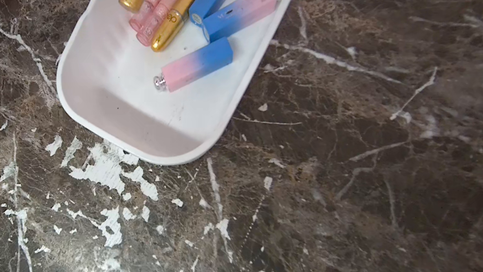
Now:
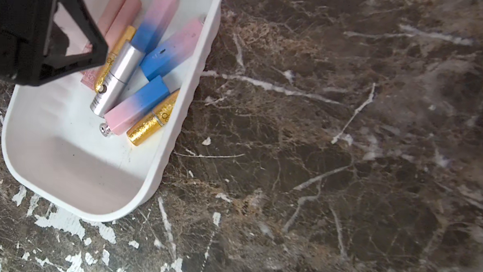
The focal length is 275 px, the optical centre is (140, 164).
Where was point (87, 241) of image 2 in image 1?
[126, 197]
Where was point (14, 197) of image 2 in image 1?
[47, 147]
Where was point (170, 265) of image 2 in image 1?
[215, 225]
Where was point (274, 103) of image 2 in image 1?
[335, 76]
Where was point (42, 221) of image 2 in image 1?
[77, 173]
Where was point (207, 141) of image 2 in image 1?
[263, 107]
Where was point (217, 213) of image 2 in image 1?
[268, 178]
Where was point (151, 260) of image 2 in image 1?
[195, 219]
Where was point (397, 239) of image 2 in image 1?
[448, 214]
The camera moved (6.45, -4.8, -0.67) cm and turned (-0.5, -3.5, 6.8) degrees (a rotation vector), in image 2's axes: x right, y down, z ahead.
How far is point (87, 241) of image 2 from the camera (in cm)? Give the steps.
Same point in image 1: (126, 197)
Lens distortion: small, but non-square pixels can throw off triangulation
Estimated depth ≈ 29.8 cm
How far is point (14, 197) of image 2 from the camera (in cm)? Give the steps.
Same point in image 1: (47, 147)
Lens distortion: small
With the camera's turn undone = (47, 147) rotated by (0.5, 3.5, -6.8) degrees = (64, 155)
Parallax in x = 64 - 14 = 50 px
Pixels from centre = 64 - 140 = -76 px
Depth = (focal length · move right - pixels from centre · move ahead) / parallax = (275 · 6.45 - (-76) · (-0.67)) / 50 = (1773.75 - 50.92) / 50 = 1722.83 / 50 = 34.5 cm
